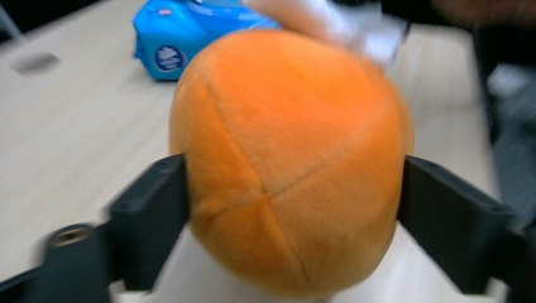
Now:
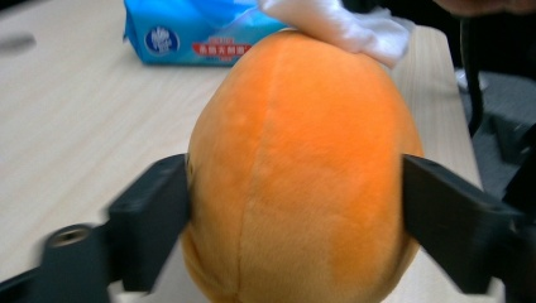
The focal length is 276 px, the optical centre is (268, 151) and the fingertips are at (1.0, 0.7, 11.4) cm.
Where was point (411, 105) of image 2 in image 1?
[425, 116]
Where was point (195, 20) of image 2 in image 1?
[199, 38]
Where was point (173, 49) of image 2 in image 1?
[180, 66]
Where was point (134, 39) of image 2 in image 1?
[144, 57]
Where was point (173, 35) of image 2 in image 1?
[180, 53]
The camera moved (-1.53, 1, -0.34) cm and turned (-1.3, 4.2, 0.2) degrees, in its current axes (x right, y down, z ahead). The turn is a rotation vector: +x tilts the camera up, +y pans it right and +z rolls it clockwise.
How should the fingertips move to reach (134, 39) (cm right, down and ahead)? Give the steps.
In image 1: (144, 57)
Lens distortion: small
Corrected for the turn = (144, 57) rotated by (1.3, -4.2, -0.2) degrees = (117, 47)
Parallax in x = 117 − 134 = -17 px
Pixels from centre = 117 − 268 = -151 px
Depth = (focal length × move right − pixels from centre × move ahead) ÷ parallax = (276 × (-1.53) − (-151) × (-0.34)) ÷ (-17) = (-422.28 − 51.34) ÷ (-17) = -473.62 ÷ (-17) = 27.9 cm
Right of the camera ≈ -13.6 cm
Down from the camera ≈ -11.4 cm
From the fingertips = (right, down, depth) − fingertips = (-13.6, -11.4, 27.9) − (1.0, 0.7, 11.4) = (-14.6, -12.1, 16.5) cm
Between the fingers? no
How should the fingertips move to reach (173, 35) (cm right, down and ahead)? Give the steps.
In image 1: (180, 53)
Lens distortion: small
Corrected for the turn = (180, 53) rotated by (1.3, -4.2, -0.2) degrees = (156, 43)
Parallax in x = 156 − 173 = -17 px
Pixels from centre = 156 − 268 = -112 px
Depth = (focal length × move right − pixels from centre × move ahead) ÷ parallax = (276 × (-1.53) − (-112) × (-0.34)) ÷ (-17) = (-422.28 − 38.08) ÷ (-17) = -460.36 ÷ (-17) = 27.1 cm
Right of the camera = (x − centre x) × depth ÷ focal length = (173 − 268) × 27.1 ÷ 276 = -9.3 cm
Down from the camera = (y − centre y) × depth ÷ focal length = (35 − 151) × 27.1 ÷ 276 = -11.4 cm
From the fingertips = (right, down, depth) − fingertips = (-9.3, -11.4, 27.1) − (1.0, 0.7, 11.4) = (-10.3, -12.1, 15.7) cm
Between the fingers? no
